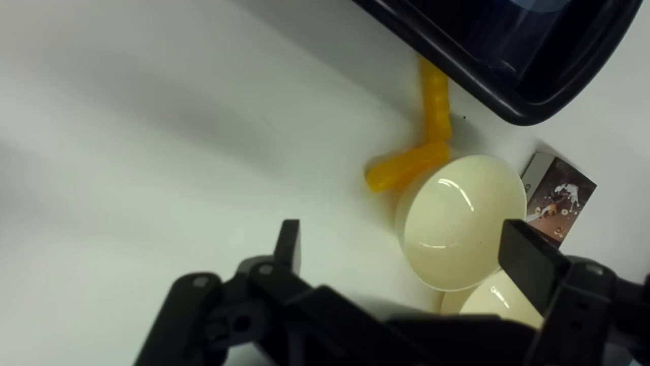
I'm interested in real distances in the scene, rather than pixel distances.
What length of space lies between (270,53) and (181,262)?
0.120 metres

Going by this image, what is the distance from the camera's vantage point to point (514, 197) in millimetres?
218

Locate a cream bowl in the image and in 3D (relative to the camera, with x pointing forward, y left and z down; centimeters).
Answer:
(461,223), at (25.0, -9.1, 2.6)

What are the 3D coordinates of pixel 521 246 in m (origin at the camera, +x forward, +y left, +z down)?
(0.143, -0.075, 0.024)

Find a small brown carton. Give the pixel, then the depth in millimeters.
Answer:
(560,199), 249 millimeters

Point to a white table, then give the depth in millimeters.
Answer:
[153, 177], 186 millimeters

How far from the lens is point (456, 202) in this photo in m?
0.246

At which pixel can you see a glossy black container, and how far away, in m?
[482, 40], 0.196 m

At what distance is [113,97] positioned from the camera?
0.562 ft

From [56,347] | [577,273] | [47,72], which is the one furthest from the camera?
[56,347]

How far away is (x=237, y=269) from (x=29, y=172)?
0.351 ft

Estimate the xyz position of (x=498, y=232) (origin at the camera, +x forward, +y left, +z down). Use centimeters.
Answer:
(22.9, -10.6, 3.0)

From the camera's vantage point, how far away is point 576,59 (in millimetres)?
214

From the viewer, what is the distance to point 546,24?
0.644 ft

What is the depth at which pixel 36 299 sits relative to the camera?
0.185 meters

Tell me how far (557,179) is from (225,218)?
0.691ft

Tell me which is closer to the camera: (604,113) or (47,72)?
(47,72)

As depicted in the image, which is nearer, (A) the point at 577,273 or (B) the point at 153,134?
(A) the point at 577,273

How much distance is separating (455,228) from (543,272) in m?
0.121

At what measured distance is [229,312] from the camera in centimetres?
11.1

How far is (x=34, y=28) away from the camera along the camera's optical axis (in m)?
0.156
